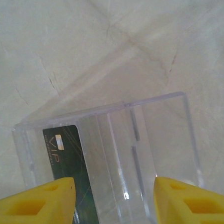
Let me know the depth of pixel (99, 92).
Roughly 171 mm.
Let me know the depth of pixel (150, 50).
Roughly 182 mm.
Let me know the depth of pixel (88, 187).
Roughly 126 mm.
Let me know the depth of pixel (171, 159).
Roughly 184 mm.
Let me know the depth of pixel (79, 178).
Roughly 125 mm.
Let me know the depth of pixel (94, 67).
Roughly 171 mm.
